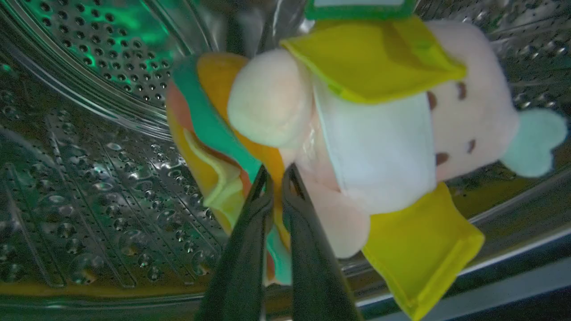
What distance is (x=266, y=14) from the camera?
0.888 ft

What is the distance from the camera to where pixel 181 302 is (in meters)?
0.146

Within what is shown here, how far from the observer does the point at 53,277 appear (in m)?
0.119

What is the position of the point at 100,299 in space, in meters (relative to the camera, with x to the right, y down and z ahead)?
(-0.107, 0.085, 0.123)

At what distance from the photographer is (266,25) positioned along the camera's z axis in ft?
0.918

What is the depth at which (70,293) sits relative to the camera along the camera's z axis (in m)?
0.117

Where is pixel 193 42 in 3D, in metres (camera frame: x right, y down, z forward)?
(-0.114, -0.147, 0.277)

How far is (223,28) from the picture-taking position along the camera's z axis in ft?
0.900

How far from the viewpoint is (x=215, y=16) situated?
10.35 inches

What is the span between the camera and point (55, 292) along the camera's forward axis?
0.113 meters

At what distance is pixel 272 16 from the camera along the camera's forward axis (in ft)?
0.897
